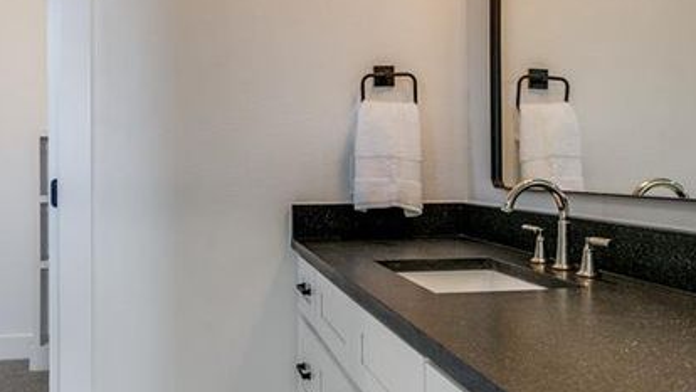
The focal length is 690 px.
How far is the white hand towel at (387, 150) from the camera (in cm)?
190.7
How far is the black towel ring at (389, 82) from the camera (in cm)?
201.2
